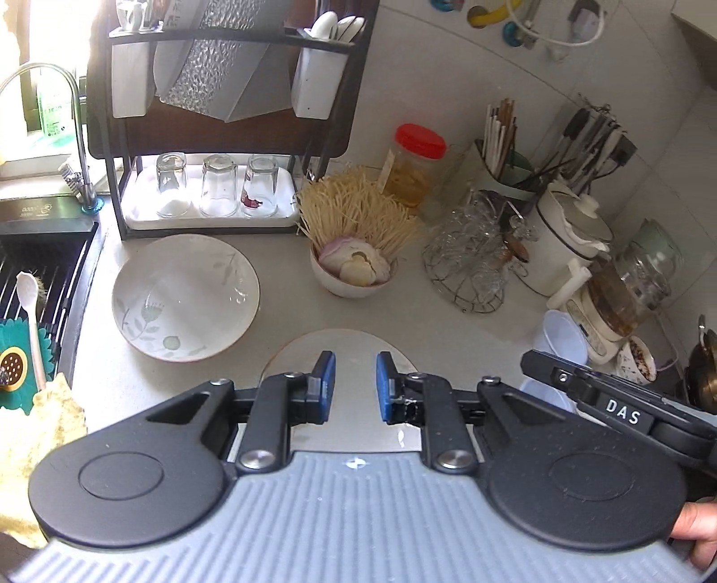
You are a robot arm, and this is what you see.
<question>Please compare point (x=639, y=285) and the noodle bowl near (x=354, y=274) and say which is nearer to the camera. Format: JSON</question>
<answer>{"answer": "noodle bowl near (x=354, y=274)"}</answer>
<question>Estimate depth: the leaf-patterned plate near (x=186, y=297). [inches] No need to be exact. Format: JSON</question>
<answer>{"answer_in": 15}</answer>
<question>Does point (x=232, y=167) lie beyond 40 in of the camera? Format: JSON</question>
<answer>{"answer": false}</answer>
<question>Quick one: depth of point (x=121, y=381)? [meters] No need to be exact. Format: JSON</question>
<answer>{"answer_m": 0.29}</answer>
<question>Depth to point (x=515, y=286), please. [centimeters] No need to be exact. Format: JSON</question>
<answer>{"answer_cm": 62}</answer>
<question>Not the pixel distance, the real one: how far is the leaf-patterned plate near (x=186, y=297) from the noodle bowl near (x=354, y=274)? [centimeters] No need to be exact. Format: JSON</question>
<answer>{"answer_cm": 21}</answer>
